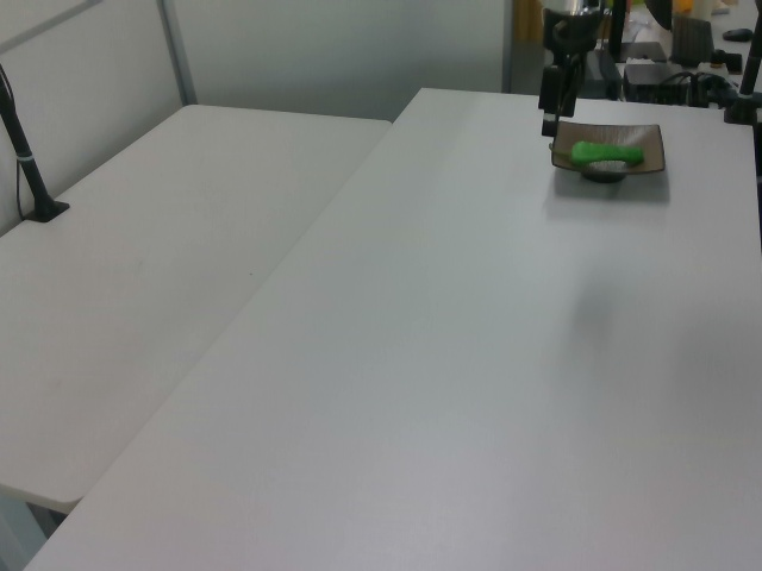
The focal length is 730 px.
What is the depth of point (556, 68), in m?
0.991
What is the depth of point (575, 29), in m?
0.983
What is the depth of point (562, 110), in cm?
112.6
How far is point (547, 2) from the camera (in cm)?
98.8
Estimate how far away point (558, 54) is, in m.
1.007
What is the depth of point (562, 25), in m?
0.990
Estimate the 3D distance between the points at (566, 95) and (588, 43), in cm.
7.5
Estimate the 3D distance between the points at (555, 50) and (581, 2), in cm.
7.2
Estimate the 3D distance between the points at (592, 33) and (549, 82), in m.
0.086
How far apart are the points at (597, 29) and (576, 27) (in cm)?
3.7
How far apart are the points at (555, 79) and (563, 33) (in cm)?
6.2
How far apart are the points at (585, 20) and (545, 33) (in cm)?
5.8
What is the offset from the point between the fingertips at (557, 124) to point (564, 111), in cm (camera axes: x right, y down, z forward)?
1.8, -2.7, 2.9
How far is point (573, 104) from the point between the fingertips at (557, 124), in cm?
4.8
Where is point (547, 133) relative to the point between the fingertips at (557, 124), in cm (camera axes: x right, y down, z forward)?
-2.4, 2.2, -3.6
